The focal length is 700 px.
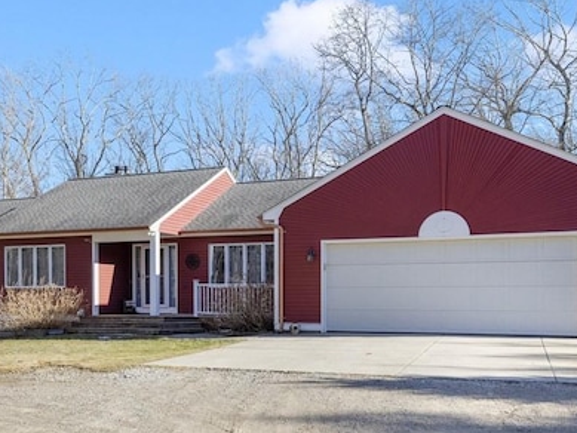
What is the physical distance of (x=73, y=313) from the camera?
18.8 meters

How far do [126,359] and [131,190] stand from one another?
35.8ft

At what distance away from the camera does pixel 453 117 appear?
15587 mm

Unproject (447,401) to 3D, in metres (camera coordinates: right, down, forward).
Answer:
(1.69, 1.98, 7.53)

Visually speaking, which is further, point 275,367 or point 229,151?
point 229,151

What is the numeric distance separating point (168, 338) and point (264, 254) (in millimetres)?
3706

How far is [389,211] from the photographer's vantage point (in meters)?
15.9

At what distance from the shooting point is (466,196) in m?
15.3

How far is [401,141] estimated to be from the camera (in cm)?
1599

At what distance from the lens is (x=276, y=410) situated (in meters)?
7.23

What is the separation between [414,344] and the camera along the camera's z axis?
13.2 meters

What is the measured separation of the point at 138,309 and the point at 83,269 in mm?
2027

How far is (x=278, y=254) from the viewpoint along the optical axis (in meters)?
16.7

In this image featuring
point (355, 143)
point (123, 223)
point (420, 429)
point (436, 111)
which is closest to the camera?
point (420, 429)

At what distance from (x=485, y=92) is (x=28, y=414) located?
31.1 m

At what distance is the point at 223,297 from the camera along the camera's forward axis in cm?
1812

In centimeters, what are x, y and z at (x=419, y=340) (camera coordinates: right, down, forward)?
(260, 249, 1409)

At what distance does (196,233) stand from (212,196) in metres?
2.86

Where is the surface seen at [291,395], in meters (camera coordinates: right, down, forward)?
(0.03, 2.07, 8.02)

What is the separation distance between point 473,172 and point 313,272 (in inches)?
166

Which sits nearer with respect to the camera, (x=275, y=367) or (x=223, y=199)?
(x=275, y=367)

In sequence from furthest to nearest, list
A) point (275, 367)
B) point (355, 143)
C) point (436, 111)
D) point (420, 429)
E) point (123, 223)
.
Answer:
point (355, 143)
point (123, 223)
point (436, 111)
point (275, 367)
point (420, 429)

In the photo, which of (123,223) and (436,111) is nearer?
(436,111)
